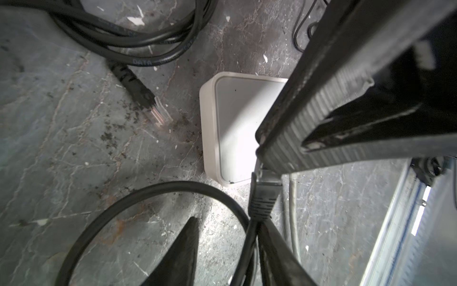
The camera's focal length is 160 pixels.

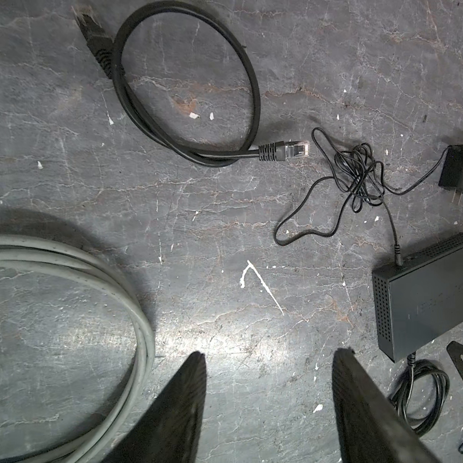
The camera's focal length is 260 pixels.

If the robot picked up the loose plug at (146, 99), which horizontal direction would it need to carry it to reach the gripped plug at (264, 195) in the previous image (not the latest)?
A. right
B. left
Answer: A. right
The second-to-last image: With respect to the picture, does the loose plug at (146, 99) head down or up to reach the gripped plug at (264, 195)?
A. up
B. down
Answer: B. down
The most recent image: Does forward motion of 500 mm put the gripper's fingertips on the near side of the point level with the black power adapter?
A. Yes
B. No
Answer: B. No
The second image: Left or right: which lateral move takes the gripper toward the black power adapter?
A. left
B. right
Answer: B. right
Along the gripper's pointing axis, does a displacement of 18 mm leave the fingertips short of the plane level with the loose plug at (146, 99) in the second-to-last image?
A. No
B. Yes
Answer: B. Yes
